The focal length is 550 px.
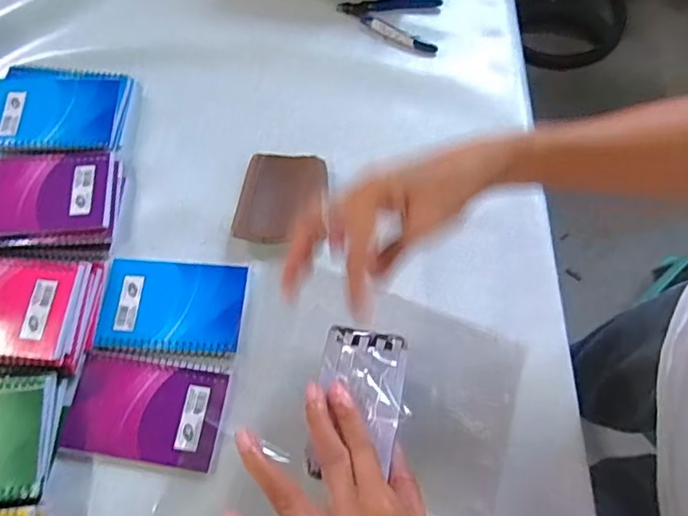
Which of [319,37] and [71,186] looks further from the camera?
[319,37]

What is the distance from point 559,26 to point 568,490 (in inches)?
60.16

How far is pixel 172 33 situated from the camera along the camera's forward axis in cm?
60.8

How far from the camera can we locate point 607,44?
1609 millimetres

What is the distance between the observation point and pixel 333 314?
1.700 feet

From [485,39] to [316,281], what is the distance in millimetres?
334

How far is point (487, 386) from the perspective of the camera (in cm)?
50.4

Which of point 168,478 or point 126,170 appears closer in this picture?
point 168,478

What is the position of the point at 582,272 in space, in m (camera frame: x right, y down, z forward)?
(0.592, 0.029, 1.385)

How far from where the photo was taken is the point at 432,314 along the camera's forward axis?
52.0cm

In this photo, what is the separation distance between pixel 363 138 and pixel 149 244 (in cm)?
24.7

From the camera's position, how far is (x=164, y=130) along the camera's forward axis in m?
0.590

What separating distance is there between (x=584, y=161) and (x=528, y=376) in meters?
0.222

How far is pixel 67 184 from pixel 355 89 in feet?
1.020

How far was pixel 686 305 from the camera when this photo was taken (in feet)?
1.665

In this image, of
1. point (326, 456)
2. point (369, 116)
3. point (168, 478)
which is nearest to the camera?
point (326, 456)

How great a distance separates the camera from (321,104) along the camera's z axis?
59.4 centimetres

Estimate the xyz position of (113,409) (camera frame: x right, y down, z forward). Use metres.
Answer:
(-0.200, 0.128, 0.501)

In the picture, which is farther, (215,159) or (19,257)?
(215,159)

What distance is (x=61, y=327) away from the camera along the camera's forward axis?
49.6cm

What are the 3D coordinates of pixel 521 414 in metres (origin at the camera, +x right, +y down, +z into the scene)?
(0.154, 0.132, 0.497)

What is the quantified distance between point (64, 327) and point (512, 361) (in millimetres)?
397

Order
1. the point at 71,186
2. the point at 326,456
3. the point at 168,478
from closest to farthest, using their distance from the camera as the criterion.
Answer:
the point at 326,456
the point at 168,478
the point at 71,186
